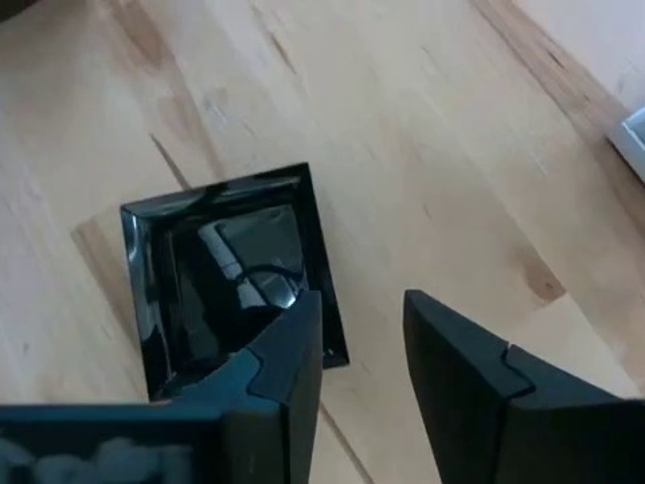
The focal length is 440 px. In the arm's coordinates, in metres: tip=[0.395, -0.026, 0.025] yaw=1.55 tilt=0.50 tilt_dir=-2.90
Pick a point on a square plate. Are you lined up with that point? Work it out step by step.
Square plate: pixel (336, 348)
Spot straight below the gripper: (378, 310)
Offset right in the picture ≈ -0.013 m
Offset up in the picture ≈ -0.011 m
Picture right, in the arm's axes = (cos(yaw), sin(yaw)) = (cos(1.55), sin(1.55)) = (0.021, 1.000)
Picture up, in the arm's axes = (-sin(yaw), cos(yaw)) = (-1.000, 0.021)
Move = offset right × picture right + offset up × picture up = -0.013 × (0.021, 1.000) + (-0.011) × (-1.000, 0.021) = (0.011, -0.013) m
Target = tip + move = (0.395, -0.026) + (0.011, -0.013) = (0.406, -0.039) m
Distance to move = √(0.011² + (-0.013)²) = 0.017 m
Lined up (within 0.02 m)? 0.017 < 0.02, so yes
